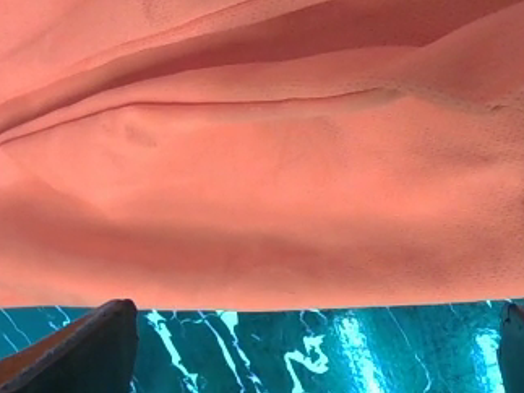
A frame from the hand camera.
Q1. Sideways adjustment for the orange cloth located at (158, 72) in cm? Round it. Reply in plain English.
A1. Roughly 5 centimetres left for the orange cloth located at (158, 72).

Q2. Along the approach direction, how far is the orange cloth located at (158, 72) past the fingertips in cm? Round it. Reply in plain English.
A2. I'd say 8 centimetres.

